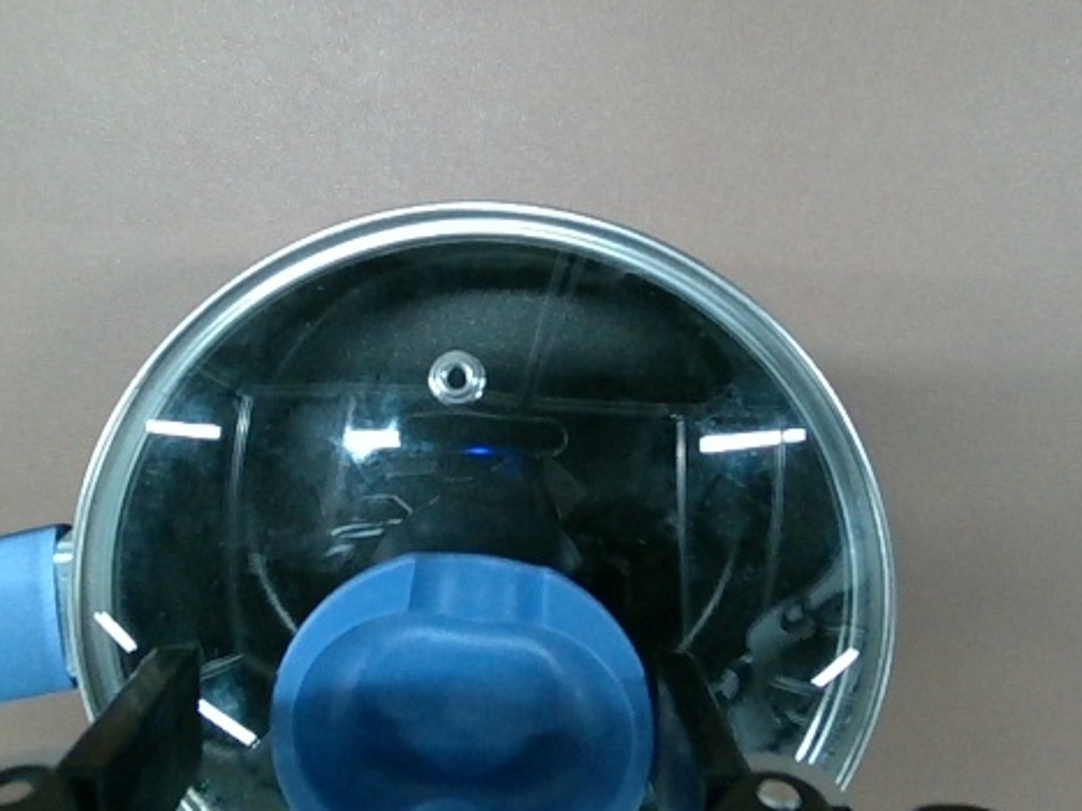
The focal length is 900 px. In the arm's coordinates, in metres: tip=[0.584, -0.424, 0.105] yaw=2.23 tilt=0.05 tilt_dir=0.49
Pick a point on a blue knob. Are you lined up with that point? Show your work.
Blue knob: pixel (462, 714)
Spot straight below the gripper: (423, 680)
Offset right in the picture ≈ 0.008 m
Offset up in the picture ≈ 0.008 m (measured parallel to the ground, though from here the point appears below the landing spot)
Picture right, in the arm's axes = (cos(yaw), sin(yaw)) = (cos(2.23), sin(2.23)) = (-0.612, 0.790)
Picture up, in the arm's axes = (-sin(yaw), cos(yaw)) = (-0.790, -0.612)
Move = offset right × picture right + offset up × picture up = 0.008 × (-0.612, 0.790) + 0.008 × (-0.790, -0.612) = (-0.011, 0.001) m
New position = tip + move = (0.584, -0.424) + (-0.011, 0.001) = (0.573, -0.423) m
Length of the move = √((-0.011)² + 0.001²) = 0.011 m
Lined up (within 0.02 m)? 0.011 < 0.02, so yes
